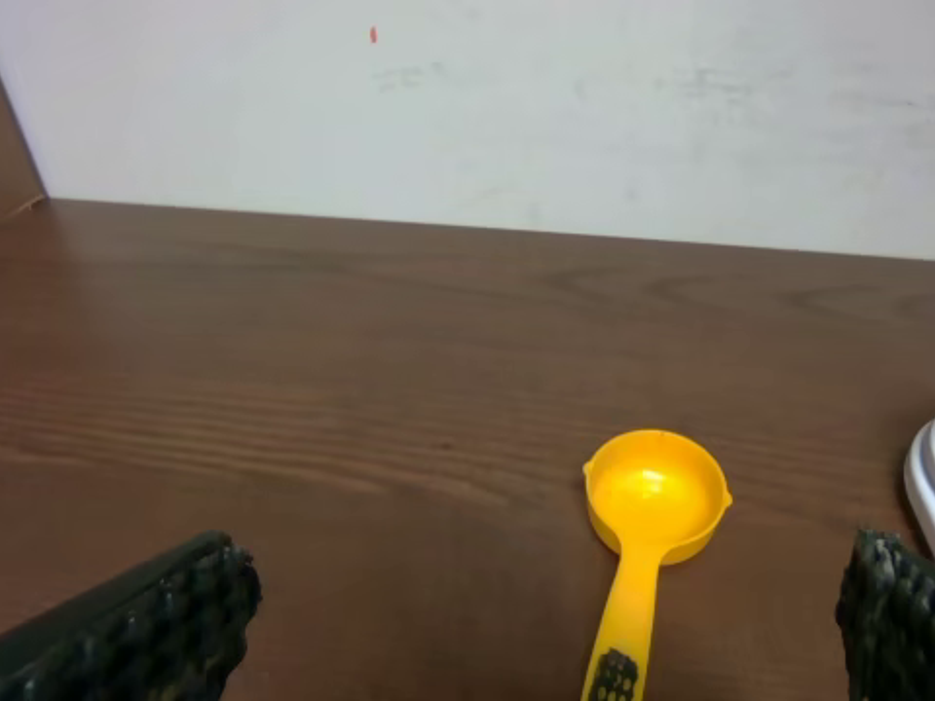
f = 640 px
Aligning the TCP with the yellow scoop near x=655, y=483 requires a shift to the right.
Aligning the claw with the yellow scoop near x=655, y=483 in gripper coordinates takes 5 centimetres to the right and 13 centimetres down.
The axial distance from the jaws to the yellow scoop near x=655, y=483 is 18 centimetres.
